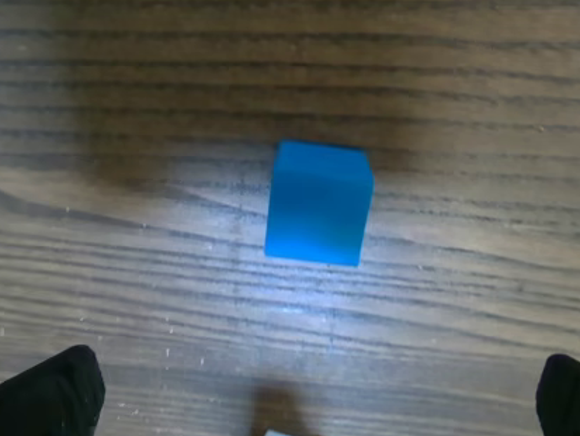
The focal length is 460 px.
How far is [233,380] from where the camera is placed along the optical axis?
0.177m

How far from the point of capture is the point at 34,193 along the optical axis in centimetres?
15.1

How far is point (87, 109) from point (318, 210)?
76 mm

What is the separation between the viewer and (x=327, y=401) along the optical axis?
17.9 centimetres

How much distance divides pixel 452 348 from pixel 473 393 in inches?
0.97

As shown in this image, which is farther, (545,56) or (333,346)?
(333,346)

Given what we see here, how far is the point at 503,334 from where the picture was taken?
16.4 cm

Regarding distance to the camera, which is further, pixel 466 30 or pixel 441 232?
pixel 441 232

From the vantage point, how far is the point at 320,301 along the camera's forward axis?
16.2cm

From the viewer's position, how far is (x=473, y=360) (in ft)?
0.554

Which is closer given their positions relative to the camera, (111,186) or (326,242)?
(326,242)

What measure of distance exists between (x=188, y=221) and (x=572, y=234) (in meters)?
0.128

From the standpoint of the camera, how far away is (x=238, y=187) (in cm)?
14.7

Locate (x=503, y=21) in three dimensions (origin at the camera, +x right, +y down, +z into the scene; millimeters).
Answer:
(60, -55, 127)

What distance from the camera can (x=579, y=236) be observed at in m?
0.149

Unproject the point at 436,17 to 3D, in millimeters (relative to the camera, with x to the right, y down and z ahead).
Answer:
(41, -56, 127)

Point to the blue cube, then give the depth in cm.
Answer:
[319, 206], 12.1 cm

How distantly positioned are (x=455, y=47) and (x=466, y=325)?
0.096m
